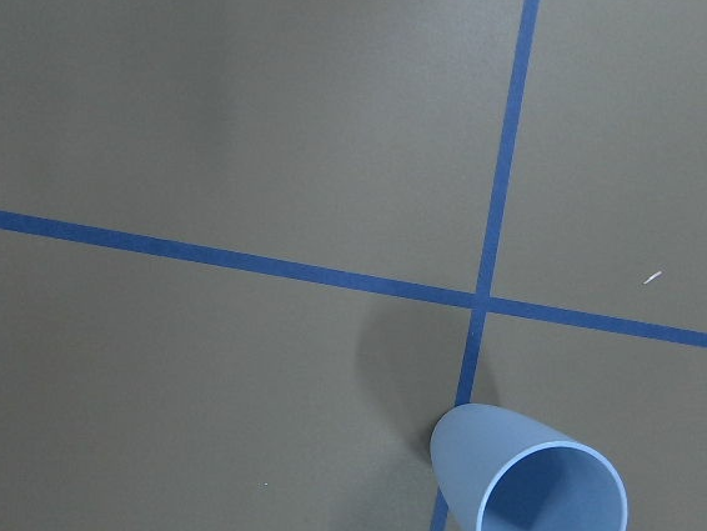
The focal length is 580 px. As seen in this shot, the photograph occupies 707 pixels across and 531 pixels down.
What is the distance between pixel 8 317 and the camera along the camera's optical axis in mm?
323

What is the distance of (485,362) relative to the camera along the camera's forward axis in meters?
0.379

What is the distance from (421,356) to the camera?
0.370m

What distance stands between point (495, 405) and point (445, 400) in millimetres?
35

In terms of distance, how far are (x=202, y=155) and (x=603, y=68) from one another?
0.865ft

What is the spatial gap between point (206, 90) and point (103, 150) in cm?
6.8

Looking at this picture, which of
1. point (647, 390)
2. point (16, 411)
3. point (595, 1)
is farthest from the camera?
point (647, 390)

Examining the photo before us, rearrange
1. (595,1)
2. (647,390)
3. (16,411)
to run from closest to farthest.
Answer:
(16,411)
(595,1)
(647,390)

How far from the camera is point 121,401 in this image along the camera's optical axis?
1.108 feet

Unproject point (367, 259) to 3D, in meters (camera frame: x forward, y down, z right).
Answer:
(0.360, -0.004, 0.009)

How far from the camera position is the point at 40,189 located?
12.71 inches

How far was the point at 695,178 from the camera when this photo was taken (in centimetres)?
39.9

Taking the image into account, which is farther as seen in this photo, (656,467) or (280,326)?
(656,467)

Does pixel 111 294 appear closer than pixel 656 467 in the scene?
Yes

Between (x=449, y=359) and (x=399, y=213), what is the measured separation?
0.099 metres

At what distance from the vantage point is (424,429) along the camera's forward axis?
0.373m

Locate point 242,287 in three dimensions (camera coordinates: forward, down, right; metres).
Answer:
(0.347, 0.013, -0.066)

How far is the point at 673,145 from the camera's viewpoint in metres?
0.395

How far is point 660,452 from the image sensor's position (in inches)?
16.04

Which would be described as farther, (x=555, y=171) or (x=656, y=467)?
(x=656, y=467)

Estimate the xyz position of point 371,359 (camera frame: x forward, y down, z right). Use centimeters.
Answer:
(36.4, 5.9, 1.1)

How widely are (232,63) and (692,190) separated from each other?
0.316m

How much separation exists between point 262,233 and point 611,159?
0.234 m
